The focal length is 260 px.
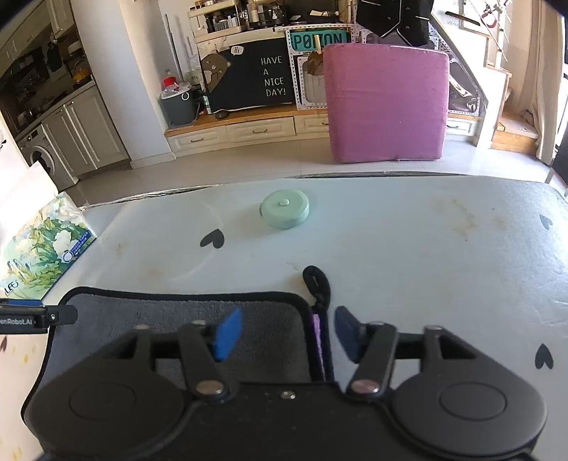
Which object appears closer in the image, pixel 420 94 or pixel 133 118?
pixel 420 94

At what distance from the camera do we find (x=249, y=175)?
1.553m

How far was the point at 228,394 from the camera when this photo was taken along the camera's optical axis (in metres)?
0.053

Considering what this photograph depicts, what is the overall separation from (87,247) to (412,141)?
5.378 ft

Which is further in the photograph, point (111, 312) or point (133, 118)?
point (133, 118)

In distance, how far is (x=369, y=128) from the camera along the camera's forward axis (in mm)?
1349

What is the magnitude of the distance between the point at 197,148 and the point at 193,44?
926mm

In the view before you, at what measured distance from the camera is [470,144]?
1608mm

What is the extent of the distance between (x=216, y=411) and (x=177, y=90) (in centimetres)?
204.9

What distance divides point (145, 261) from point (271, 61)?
160.9cm

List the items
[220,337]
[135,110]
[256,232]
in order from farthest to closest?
[135,110], [256,232], [220,337]

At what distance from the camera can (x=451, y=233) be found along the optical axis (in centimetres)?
23.1

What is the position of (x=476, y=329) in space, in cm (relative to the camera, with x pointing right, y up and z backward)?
(15.2, -6.8, -16.8)

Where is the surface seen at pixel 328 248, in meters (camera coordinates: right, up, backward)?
(0.035, -0.003, -0.240)

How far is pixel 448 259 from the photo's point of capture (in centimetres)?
21.4

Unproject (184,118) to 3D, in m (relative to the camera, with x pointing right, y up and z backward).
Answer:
(-0.784, 0.945, -1.689)

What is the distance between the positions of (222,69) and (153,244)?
165.6 centimetres

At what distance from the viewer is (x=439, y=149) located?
4.671 feet

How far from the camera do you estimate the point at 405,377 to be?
15.0 cm

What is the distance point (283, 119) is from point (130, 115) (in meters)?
1.169

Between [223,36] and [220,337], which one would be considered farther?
[223,36]

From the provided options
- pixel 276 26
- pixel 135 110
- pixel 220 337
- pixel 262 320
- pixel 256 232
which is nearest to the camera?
pixel 220 337

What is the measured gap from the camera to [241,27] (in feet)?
3.972
